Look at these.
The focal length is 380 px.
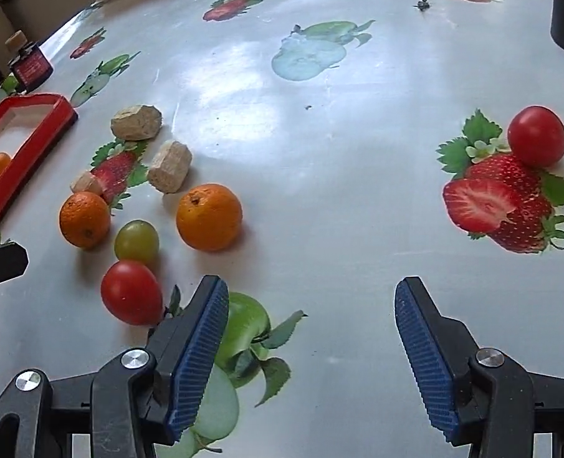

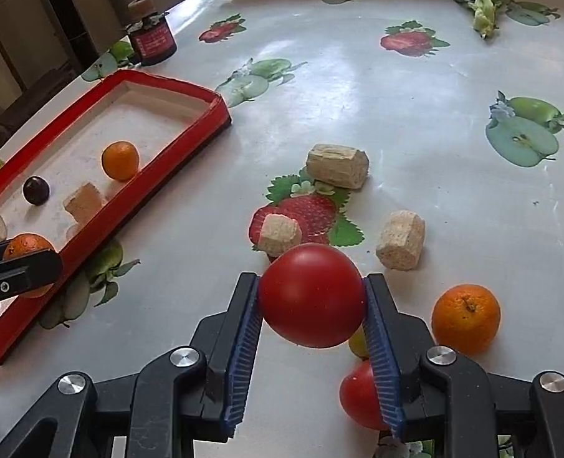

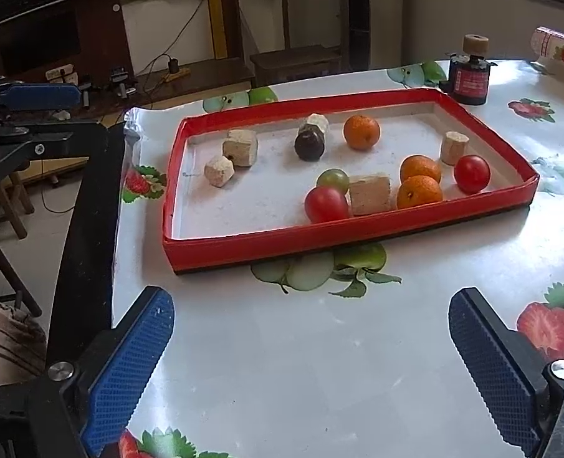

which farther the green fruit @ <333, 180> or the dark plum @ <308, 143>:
The dark plum.
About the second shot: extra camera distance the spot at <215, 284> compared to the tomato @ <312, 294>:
13 cm.
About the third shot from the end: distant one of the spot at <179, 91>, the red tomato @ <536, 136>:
The spot at <179, 91>.
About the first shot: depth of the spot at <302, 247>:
19 cm.
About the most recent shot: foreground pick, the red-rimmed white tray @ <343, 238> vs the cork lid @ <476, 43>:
The red-rimmed white tray.
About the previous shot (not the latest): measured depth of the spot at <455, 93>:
29 cm.
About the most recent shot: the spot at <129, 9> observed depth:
176 cm.
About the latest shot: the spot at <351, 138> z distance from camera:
36 cm.
